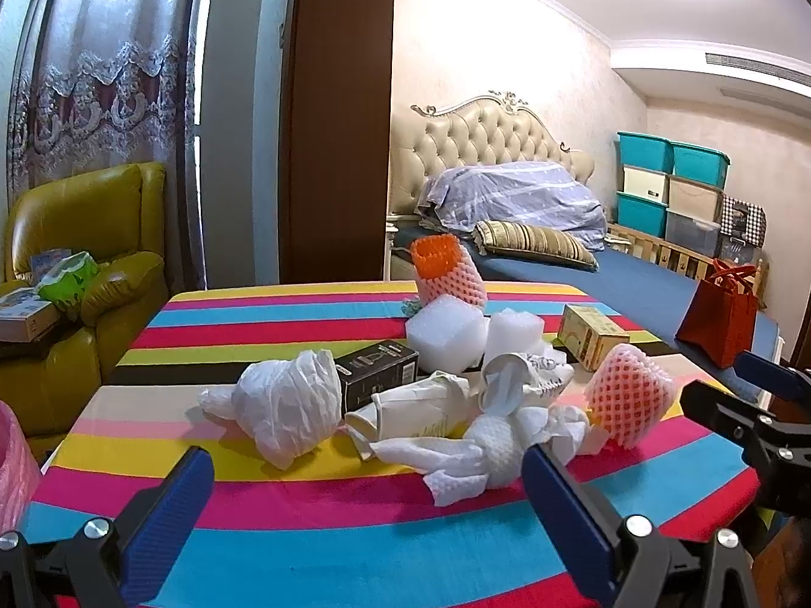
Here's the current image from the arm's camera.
Would sliding the wipe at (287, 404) rightward in the image start closing the horizontal gap to the white foam block at (448, 331)?
yes
Wiping the photo from its left edge toward its right edge, which gets reached sooner, the white foam block at (448, 331) or the wipe?
the wipe
